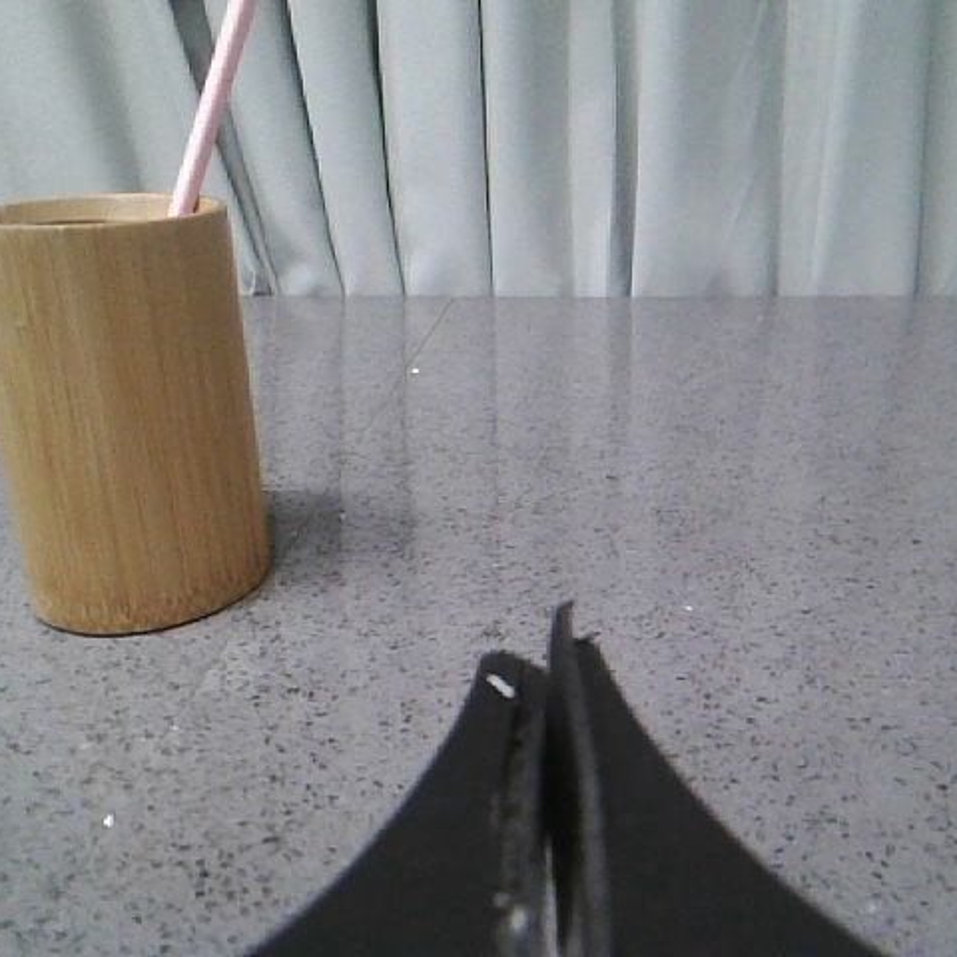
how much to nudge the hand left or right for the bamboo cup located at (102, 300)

left by 125 millimeters

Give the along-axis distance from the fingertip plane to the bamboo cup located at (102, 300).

about 182 millimeters

